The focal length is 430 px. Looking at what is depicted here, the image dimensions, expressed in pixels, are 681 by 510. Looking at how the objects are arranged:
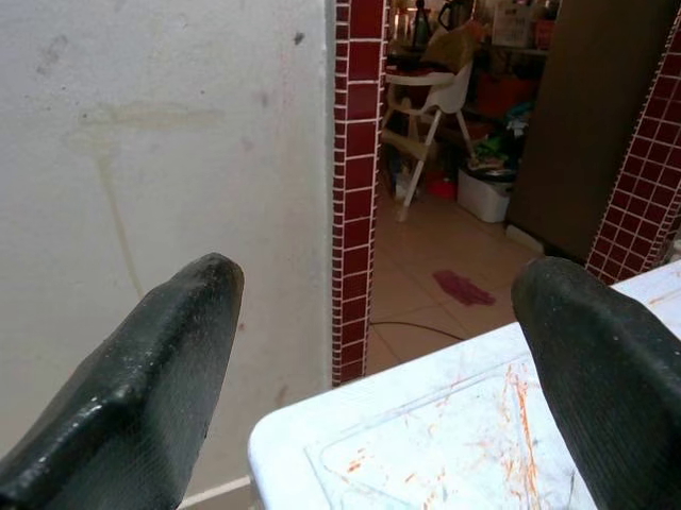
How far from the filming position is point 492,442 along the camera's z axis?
240mm

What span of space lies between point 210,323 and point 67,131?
0.520 metres

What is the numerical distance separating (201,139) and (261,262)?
20.4cm

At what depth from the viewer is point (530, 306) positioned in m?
0.093

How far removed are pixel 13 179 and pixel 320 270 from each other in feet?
1.385

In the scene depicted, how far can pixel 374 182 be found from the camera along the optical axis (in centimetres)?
63.6

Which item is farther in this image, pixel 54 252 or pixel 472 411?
pixel 54 252

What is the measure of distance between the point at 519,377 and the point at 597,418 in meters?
0.231

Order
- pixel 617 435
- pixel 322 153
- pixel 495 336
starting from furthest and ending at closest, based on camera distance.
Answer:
pixel 322 153 > pixel 495 336 > pixel 617 435

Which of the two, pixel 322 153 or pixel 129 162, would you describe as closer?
pixel 129 162

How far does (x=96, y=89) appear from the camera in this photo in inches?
18.74

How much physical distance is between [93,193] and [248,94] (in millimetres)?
230

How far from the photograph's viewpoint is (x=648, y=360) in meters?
0.063

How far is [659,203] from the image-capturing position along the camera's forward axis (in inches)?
40.70

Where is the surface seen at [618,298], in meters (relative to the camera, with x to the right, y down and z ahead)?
(0.050, 0.009, 0.076)

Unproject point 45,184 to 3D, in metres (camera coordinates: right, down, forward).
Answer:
(-0.351, -0.075, 0.499)

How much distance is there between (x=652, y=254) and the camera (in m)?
1.061

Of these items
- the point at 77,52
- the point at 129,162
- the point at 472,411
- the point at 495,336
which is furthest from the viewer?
the point at 129,162

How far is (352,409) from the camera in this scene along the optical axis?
25.9cm

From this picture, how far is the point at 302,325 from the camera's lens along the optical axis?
0.741 meters

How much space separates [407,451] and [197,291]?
0.654 feet

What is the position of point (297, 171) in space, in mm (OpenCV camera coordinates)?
(-64, -110, 612)
